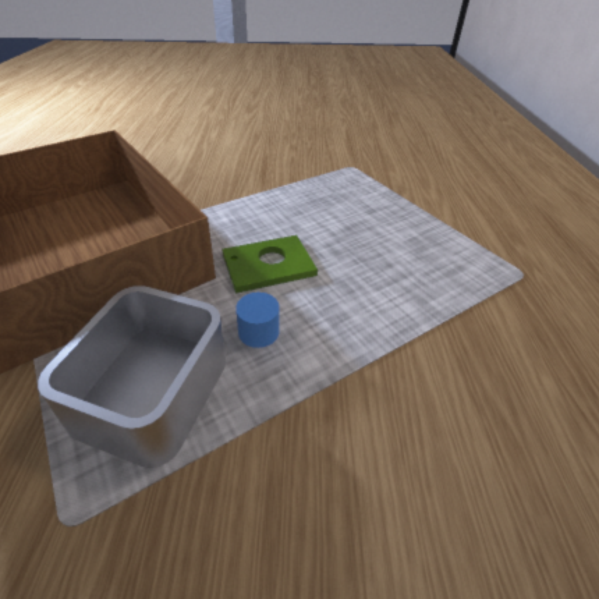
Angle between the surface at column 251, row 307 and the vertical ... 90 deg
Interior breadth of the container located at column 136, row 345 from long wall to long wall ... 76 mm
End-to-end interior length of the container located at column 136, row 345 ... 90 mm
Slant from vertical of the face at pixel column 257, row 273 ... 89 deg
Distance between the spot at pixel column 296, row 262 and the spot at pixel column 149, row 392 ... 182 mm
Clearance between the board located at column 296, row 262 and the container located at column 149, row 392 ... 62 mm
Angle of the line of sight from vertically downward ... 45 deg
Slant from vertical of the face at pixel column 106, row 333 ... 0 deg
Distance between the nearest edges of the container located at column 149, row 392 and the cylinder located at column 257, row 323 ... 18 mm
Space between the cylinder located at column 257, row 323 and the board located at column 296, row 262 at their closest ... 34 mm
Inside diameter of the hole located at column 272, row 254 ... 28 mm
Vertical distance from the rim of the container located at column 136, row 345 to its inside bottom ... 44 mm
